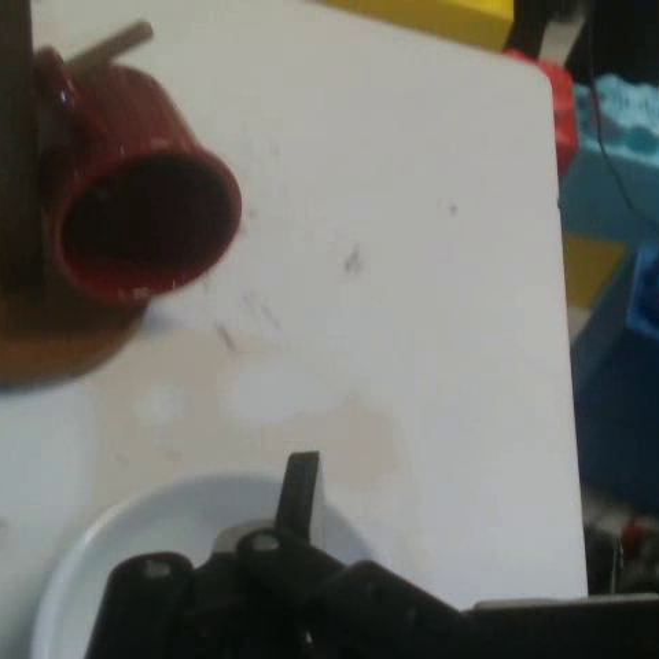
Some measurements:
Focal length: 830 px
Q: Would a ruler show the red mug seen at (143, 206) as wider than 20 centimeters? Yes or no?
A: no
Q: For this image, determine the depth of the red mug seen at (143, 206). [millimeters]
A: 495 millimeters
